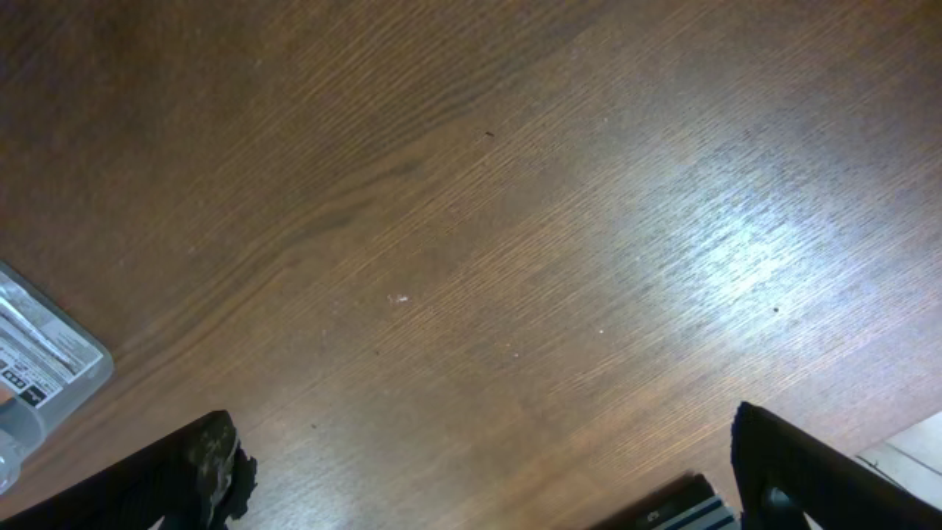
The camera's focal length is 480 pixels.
sideways move to the container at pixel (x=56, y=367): 242 mm to the left.
the container ahead of fingertips along the gripper's axis: 154 mm.
